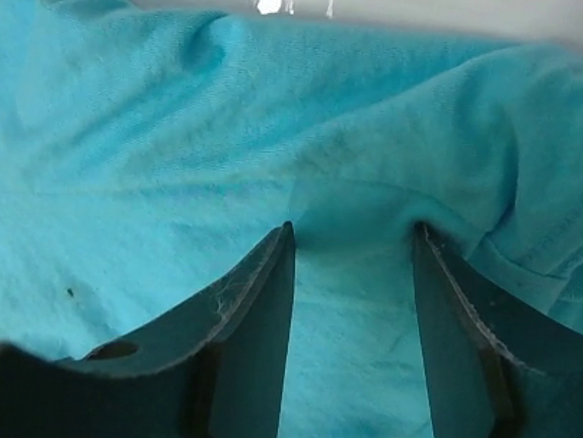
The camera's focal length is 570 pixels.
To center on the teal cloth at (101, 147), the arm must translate left.
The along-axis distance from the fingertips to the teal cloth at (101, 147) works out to 3 cm.
